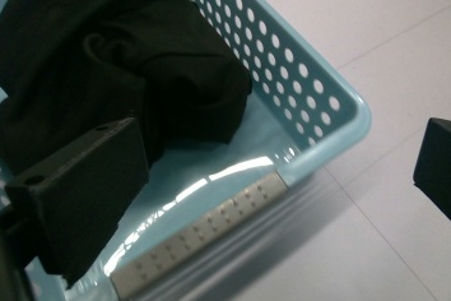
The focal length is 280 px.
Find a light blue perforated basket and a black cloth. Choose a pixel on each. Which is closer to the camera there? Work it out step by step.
Light blue perforated basket: at (217, 181), depth ≈ 21.0 cm
Black cloth: at (101, 60), depth ≈ 15.3 cm
Compare the depths: 15.3 < 21.0
Closer: black cloth
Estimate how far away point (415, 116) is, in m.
0.250
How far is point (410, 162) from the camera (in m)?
0.230
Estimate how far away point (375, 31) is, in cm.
29.6
